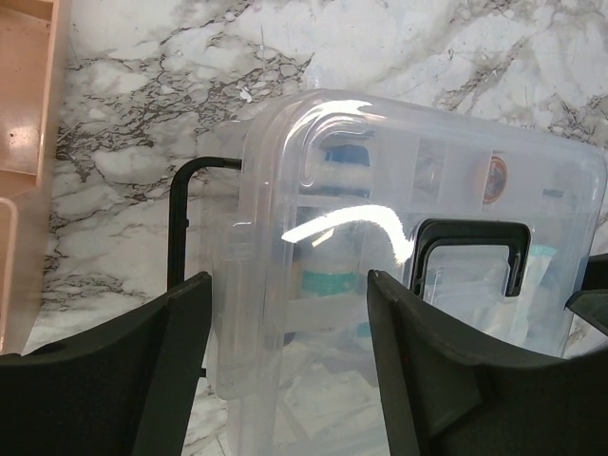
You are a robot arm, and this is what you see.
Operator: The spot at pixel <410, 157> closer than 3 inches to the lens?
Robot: No
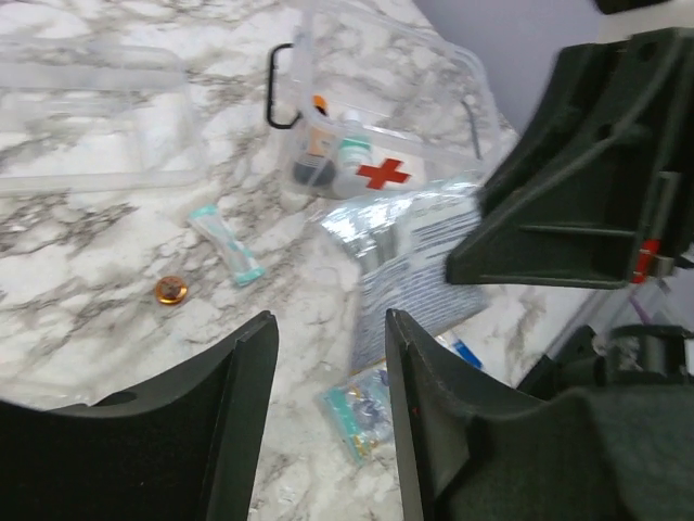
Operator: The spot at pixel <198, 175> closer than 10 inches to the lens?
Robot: No
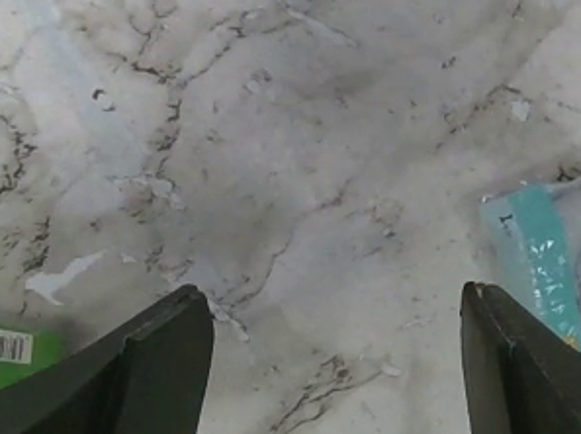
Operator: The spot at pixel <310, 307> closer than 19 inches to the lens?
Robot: Yes
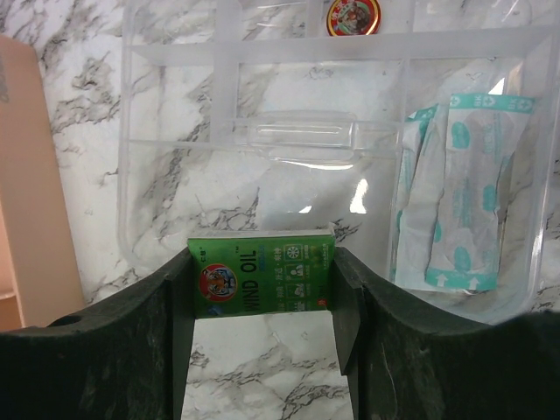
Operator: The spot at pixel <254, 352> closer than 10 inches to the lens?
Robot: Yes
